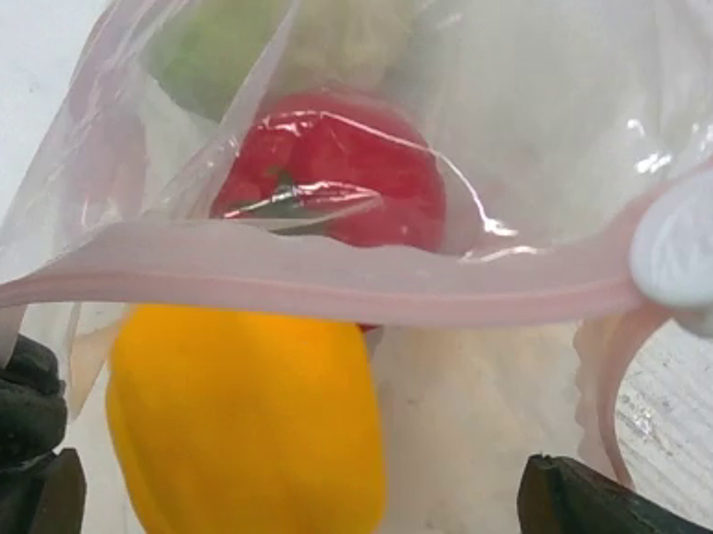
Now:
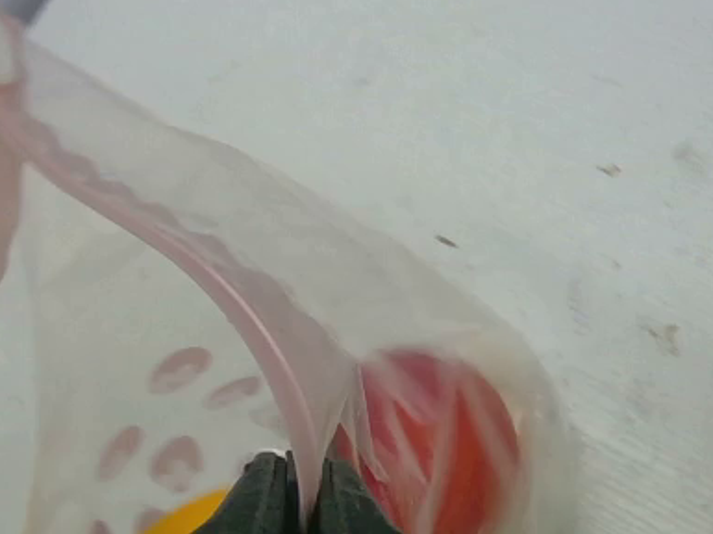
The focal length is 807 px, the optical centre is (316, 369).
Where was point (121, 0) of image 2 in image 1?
out of view
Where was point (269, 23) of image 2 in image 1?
out of view
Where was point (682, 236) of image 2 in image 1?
out of view
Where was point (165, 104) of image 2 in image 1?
out of view
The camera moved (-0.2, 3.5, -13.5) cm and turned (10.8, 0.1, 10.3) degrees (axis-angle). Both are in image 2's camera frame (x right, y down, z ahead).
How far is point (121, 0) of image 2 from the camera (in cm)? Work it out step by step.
Same point in image 1: out of view, so can't triangulate
Depth by eye ≈ 59.0 cm
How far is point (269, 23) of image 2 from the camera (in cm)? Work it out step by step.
Same point in image 1: out of view, so can't triangulate
Depth by eye ≈ 53.4 cm
